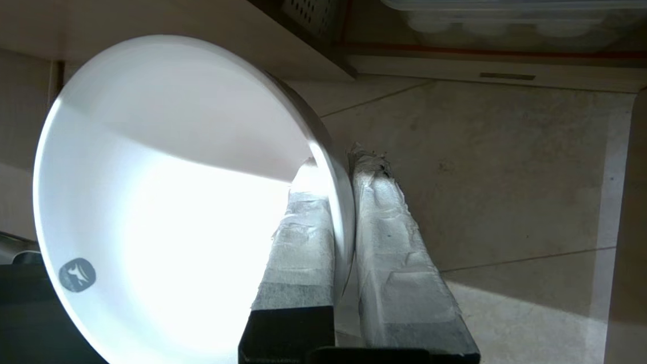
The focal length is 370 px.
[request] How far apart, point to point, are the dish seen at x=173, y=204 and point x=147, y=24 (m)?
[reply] about 0.392 metres
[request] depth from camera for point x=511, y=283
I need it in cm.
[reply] about 63.3 centimetres
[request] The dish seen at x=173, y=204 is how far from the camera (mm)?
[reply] about 153 millimetres
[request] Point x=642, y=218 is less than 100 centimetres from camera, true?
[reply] yes
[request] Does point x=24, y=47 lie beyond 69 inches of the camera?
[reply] no
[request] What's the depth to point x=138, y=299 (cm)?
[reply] about 14.1 centimetres
